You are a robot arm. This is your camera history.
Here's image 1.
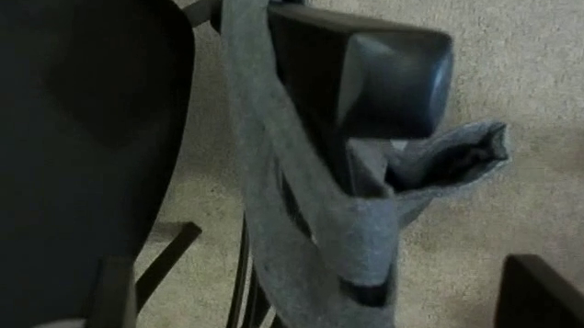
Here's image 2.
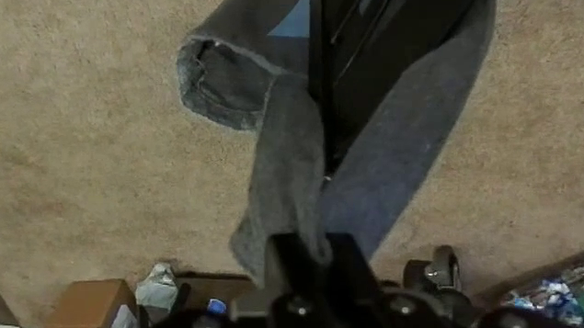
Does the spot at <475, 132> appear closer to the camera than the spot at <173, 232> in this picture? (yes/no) Yes.
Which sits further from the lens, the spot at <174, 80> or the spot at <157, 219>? The spot at <157, 219>.
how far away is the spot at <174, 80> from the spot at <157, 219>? Roughly 44.3 cm.
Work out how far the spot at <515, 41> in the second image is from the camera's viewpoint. Roughly 122.6 cm.
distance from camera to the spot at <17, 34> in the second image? Roughly 142.5 cm.
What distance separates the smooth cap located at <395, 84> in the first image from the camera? Roughly 15.8 cm.
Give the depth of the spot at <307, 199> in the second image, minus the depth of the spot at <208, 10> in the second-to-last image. -45.2 cm.
